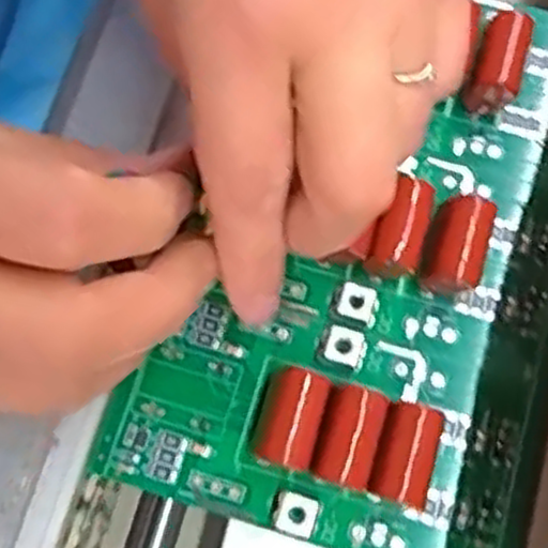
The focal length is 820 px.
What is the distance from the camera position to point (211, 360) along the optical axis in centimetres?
24.7

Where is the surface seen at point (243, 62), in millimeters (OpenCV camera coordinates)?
(-6, -42, 160)

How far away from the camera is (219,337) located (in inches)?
9.80

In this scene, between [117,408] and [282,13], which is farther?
[117,408]

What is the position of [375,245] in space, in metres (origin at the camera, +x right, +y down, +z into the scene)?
(0.029, -0.008, 0.236)

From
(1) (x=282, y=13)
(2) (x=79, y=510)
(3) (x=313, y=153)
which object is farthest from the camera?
(2) (x=79, y=510)

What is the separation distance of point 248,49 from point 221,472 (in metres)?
0.130

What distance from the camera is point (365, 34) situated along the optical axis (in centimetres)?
16.6

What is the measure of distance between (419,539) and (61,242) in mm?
136

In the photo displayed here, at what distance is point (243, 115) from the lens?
16.7cm

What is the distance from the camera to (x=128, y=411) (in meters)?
0.245

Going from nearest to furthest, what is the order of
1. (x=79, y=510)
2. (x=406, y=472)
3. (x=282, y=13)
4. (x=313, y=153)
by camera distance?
(x=282, y=13) → (x=313, y=153) → (x=406, y=472) → (x=79, y=510)

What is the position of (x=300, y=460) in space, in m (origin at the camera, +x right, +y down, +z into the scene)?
(0.007, 0.050, 0.222)

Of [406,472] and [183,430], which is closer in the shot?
[406,472]

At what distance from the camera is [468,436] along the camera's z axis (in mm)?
241

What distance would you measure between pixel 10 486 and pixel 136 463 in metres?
0.035

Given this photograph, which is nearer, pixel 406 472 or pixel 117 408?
pixel 406 472

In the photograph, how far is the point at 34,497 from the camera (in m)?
0.232

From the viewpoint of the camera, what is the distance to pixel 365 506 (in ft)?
0.777

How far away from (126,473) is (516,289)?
129 mm

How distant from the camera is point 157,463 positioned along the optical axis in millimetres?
240

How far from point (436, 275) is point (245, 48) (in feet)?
0.349

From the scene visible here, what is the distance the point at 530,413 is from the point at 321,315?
67 mm
